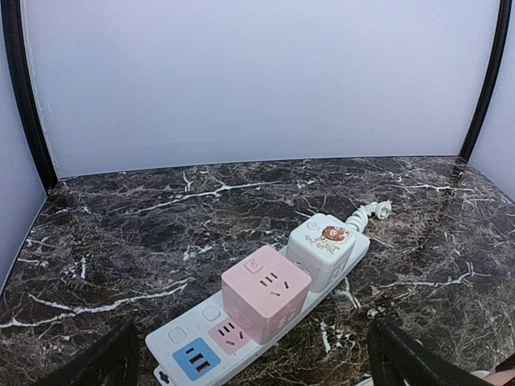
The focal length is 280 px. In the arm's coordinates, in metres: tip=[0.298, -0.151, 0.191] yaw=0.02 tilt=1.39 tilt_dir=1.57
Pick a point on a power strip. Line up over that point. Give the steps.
Power strip: at (265, 322)
Spot straight below the gripper: below the image
Gap right in the image ≈ 0.015 m
Gap up in the image ≈ 0.065 m
Image right, in the arm's axes = (cos(yaw), sin(yaw)) = (cos(0.02), sin(0.02)) = (1.000, 0.020)
Image up, in the arm's axes = (-sin(yaw), cos(yaw)) = (-0.020, 1.000)
Move = gap right × image right + gap up × image up = 0.015 × (1.000, 0.020) + 0.065 × (-0.020, 1.000) = (0.014, 0.065) m
Goal = tip + move = (0.298, -0.151) + (0.014, 0.065) = (0.312, -0.086) m
Distance to move = √(0.014² + 0.065²) = 0.066 m
Lined up before moving (within 0.02 m)? 0.066 ≥ 0.02, so no
